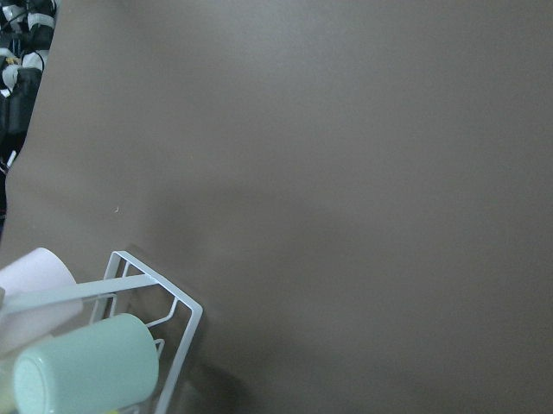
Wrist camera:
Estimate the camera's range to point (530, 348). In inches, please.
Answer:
11.1 in
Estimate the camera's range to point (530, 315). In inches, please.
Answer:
11.1 in
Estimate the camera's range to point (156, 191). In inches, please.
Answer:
17.4 in
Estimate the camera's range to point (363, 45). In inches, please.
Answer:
13.9 in
